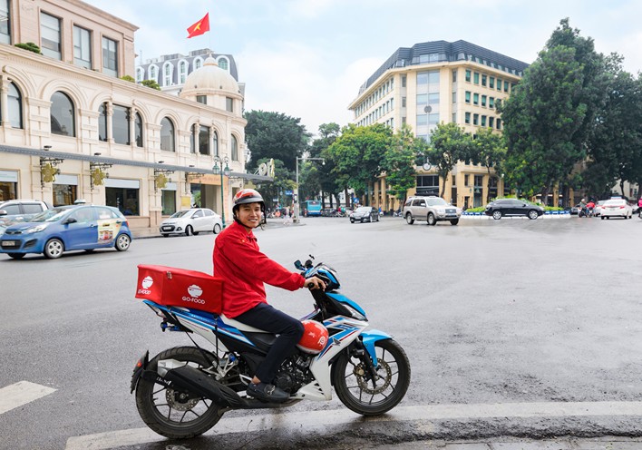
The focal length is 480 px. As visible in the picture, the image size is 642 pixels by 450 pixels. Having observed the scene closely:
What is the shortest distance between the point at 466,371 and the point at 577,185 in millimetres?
60664

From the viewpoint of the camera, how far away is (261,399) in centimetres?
317

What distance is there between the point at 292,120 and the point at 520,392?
68.2 meters

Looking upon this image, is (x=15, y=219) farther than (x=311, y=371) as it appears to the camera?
Yes

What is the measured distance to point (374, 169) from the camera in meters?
64.9

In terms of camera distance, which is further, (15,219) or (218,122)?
(218,122)

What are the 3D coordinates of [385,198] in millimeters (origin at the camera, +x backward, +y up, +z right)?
(-75688, 4261, 10328)

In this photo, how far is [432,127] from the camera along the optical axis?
70.3 metres

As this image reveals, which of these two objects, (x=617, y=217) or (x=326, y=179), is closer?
(x=617, y=217)

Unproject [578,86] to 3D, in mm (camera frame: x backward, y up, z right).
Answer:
(-43906, 12778, 23839)

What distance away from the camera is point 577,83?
4359 cm

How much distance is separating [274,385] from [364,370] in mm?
691

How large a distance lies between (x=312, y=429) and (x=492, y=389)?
1.61 metres

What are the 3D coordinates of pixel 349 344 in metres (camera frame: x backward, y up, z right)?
(-3.35, -0.84, 0.20)

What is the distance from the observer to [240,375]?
323cm

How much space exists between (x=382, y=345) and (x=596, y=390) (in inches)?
74.6

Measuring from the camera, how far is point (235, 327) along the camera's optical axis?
10.3ft

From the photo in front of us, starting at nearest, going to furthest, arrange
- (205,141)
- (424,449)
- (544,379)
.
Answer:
(424,449) < (544,379) < (205,141)

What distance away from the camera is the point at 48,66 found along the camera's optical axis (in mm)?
25656

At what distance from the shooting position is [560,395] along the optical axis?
3.80 meters

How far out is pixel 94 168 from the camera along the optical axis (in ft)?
91.6

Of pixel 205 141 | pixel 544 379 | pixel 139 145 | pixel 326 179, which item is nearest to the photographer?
pixel 544 379

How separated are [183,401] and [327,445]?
101 cm
